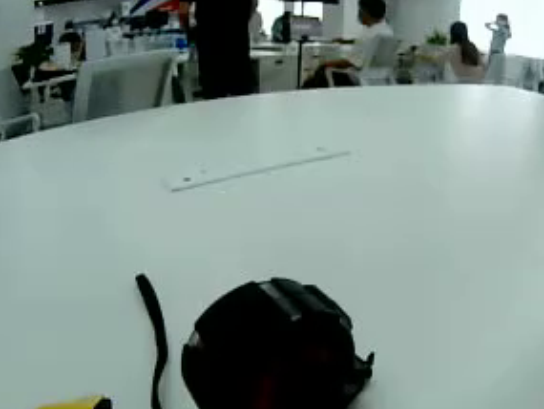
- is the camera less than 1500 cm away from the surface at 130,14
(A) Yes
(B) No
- (A) Yes
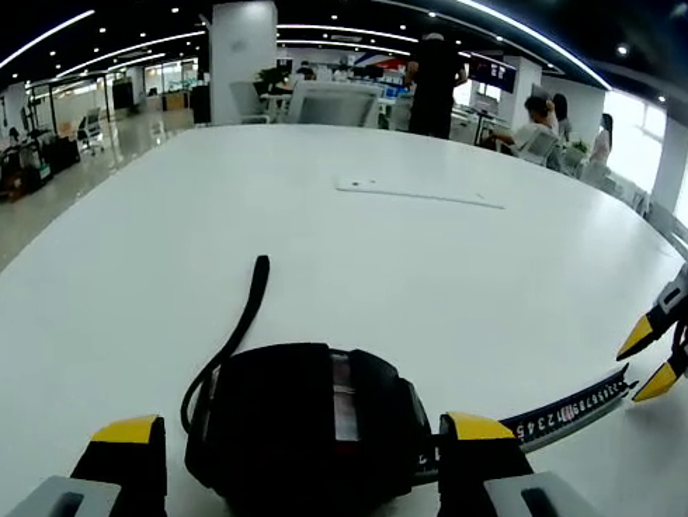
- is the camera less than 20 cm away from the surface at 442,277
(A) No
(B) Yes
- (A) No
